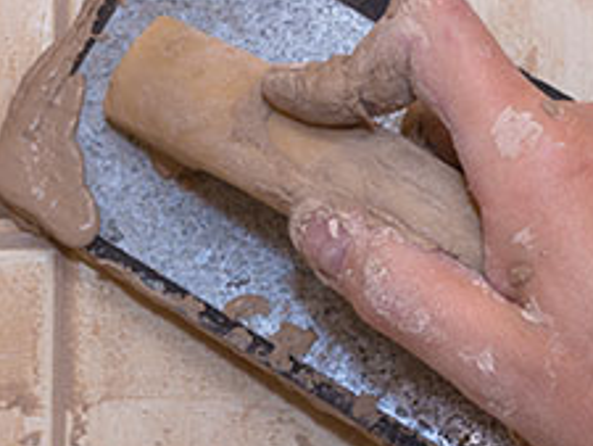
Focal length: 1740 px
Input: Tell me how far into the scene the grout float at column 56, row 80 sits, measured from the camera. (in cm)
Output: Estimated at 49.1 cm.
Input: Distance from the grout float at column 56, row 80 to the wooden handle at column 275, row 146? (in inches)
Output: The distance is about 3.1 in.
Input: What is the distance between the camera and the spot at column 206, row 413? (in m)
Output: Depth: 0.512 m.
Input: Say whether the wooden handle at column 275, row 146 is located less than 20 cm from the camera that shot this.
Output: no
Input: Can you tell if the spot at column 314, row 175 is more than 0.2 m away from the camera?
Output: yes
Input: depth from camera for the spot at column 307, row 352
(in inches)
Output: Roughly 18.9 in from the viewpoint.
